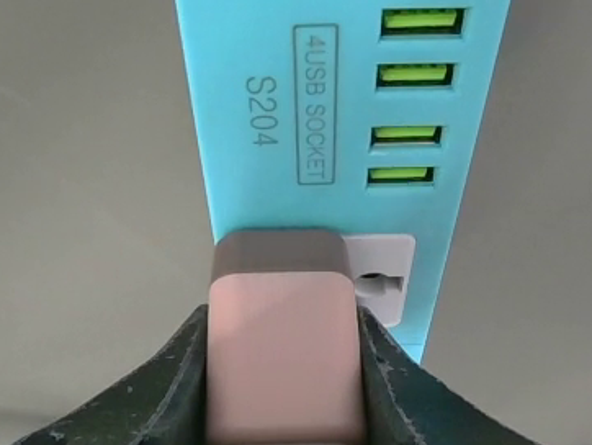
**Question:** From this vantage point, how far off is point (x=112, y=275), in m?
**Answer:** 0.229

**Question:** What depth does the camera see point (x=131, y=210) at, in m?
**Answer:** 0.217

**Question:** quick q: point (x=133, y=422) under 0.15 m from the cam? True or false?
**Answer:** true

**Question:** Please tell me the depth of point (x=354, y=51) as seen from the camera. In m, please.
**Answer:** 0.098

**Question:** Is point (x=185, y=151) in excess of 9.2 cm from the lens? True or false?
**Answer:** true

